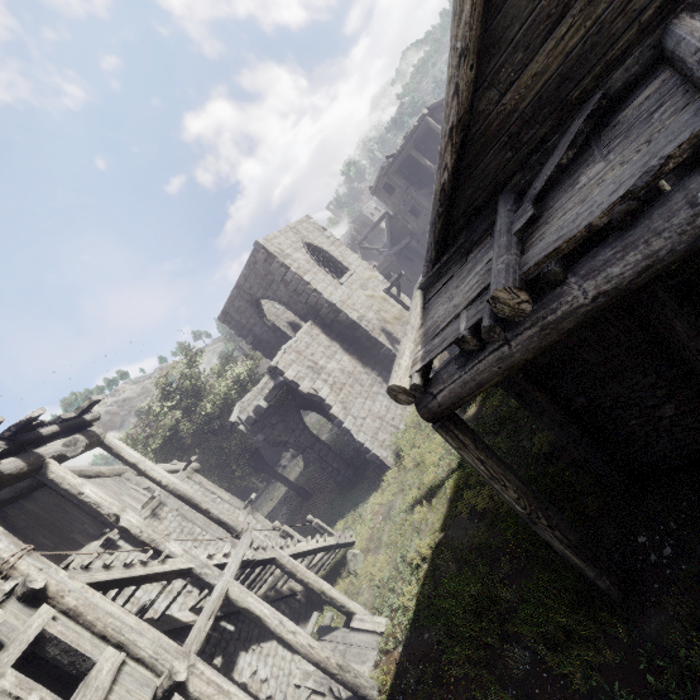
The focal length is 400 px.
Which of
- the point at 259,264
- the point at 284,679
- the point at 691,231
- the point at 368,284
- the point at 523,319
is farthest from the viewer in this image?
the point at 368,284

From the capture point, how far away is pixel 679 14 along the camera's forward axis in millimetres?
4010

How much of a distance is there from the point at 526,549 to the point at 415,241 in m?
29.0

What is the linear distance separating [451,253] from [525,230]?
6.28 ft

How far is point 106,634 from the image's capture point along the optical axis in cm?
661

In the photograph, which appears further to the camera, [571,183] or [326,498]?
[326,498]

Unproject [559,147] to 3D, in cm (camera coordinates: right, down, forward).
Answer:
(250, -242, 485)

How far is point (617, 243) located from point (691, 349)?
2.99 m

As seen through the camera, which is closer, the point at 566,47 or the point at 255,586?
the point at 566,47

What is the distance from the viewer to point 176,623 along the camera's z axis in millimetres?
9862

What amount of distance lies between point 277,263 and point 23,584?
16408 millimetres

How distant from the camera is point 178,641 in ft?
31.9

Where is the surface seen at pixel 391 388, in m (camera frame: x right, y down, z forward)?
(0.61, 0.56, 5.89)

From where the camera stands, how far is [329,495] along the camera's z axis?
20731mm

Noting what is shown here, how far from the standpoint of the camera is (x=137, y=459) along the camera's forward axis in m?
11.2

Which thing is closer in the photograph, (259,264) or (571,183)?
(571,183)

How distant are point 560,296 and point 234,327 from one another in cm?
2169

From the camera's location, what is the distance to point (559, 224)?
4.22 m

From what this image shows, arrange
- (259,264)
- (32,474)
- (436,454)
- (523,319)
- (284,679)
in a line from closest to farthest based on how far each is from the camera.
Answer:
(523,319)
(32,474)
(284,679)
(436,454)
(259,264)

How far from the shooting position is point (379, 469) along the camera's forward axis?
18500 millimetres

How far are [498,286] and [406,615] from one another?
958 cm

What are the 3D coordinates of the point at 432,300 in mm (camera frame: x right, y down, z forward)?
(1392, -834, 6760)

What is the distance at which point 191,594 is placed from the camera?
11.3m
